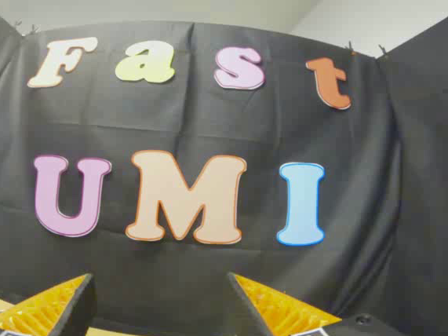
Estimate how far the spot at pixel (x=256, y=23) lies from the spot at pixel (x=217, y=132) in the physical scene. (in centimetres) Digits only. 155.5
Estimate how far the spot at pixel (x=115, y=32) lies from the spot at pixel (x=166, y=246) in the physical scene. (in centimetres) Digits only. 91.1
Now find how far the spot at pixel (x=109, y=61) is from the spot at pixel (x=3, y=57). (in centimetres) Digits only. 54.2
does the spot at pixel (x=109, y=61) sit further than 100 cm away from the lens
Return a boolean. false
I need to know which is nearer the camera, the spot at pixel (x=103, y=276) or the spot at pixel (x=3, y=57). spot at pixel (x=103, y=276)
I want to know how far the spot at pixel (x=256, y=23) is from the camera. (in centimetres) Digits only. 171.3
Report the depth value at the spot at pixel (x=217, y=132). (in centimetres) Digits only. 73.6
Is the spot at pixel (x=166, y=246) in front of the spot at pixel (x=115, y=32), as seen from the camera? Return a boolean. true
